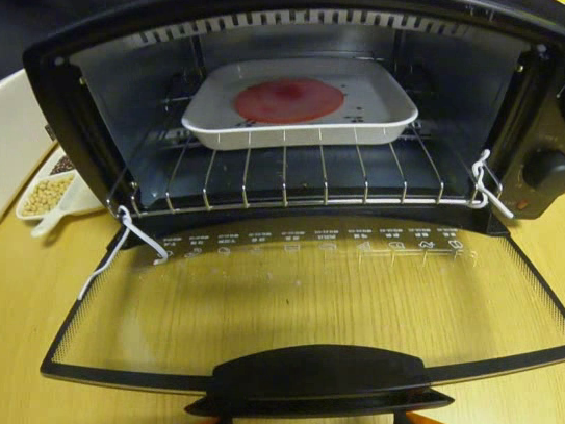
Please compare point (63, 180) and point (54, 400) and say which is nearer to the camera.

point (54, 400)

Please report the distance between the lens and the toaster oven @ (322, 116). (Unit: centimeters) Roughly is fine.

21 cm

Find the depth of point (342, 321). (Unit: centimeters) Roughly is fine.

20 cm

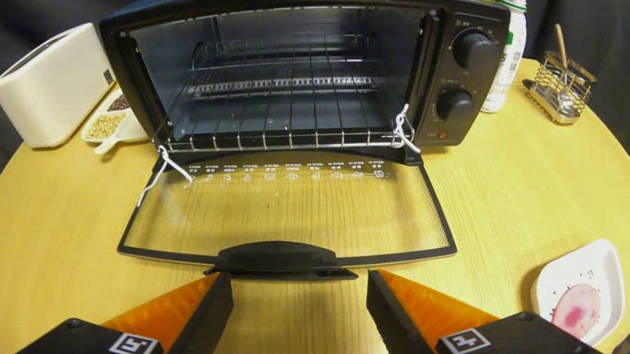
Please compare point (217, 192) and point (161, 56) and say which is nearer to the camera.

point (161, 56)

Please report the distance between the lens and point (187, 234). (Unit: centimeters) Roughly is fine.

25 cm

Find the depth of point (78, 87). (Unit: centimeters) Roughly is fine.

33 cm

